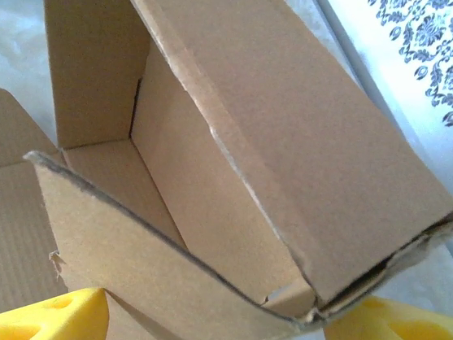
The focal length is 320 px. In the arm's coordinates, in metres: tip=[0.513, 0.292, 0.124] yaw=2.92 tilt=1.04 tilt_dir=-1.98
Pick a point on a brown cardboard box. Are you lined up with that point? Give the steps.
Brown cardboard box: at (307, 205)
Where the gripper would land if it went straight down: (216, 304)
Gap right in the image ≈ 0.001 m
Gap up in the image ≈ 0.008 m
Image right, in the arm's axes = (cos(yaw), sin(yaw)) = (cos(2.92), sin(2.92)) = (-0.976, 0.220)
Image up, in the arm's axes = (-sin(yaw), cos(yaw)) = (-0.220, -0.976)
Move = gap right · image right + gap up · image up = 0.001 · (-0.976, 0.220) + 0.008 · (-0.220, -0.976) = (-0.003, -0.008) m
New position = tip + move = (0.513, 0.292) + (-0.003, -0.008) = (0.510, 0.284) m
Distance to move = √((-0.003)² + (-0.008)²) = 0.009 m
Lined up (within 0.02 m)? 0.009 < 0.02, so yes
